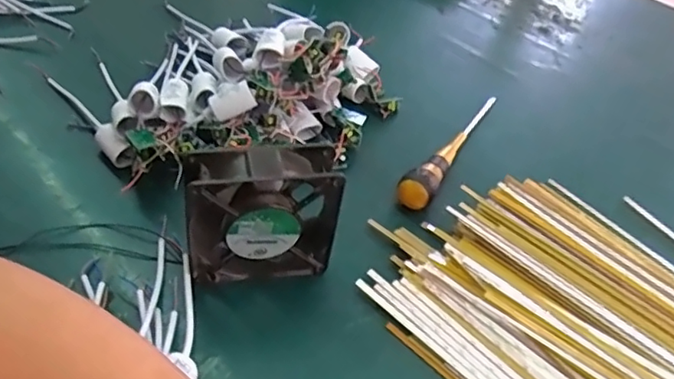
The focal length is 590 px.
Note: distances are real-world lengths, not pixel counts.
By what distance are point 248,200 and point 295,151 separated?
5.3 centimetres

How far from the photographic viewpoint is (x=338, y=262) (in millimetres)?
522

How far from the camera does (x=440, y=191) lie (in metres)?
0.615

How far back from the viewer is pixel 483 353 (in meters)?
0.474

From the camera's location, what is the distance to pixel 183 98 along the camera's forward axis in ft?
1.958

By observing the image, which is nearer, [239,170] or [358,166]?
[239,170]

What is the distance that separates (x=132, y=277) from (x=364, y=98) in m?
0.359

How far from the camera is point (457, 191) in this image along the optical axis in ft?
2.019

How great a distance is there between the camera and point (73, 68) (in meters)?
0.706

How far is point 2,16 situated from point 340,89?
1.626ft

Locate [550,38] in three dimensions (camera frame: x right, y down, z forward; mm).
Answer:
(304, -218, 902)

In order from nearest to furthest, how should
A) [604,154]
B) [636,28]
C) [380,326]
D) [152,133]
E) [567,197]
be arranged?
[380,326], [152,133], [567,197], [604,154], [636,28]

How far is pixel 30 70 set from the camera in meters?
0.689

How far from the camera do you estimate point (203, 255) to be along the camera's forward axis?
0.474m

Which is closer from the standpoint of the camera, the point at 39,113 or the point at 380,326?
the point at 380,326

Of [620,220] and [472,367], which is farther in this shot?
[620,220]

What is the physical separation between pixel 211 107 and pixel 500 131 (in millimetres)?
342

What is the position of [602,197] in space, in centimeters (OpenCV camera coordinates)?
(27.4, 1.0, 65.2)

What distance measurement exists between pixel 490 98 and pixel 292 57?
280 millimetres

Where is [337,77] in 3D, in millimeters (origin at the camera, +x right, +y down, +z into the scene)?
(-2, -122, 651)

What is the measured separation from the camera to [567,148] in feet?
2.308

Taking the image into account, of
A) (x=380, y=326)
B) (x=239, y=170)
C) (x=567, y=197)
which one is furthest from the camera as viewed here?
(x=567, y=197)

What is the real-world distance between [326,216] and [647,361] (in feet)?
0.866
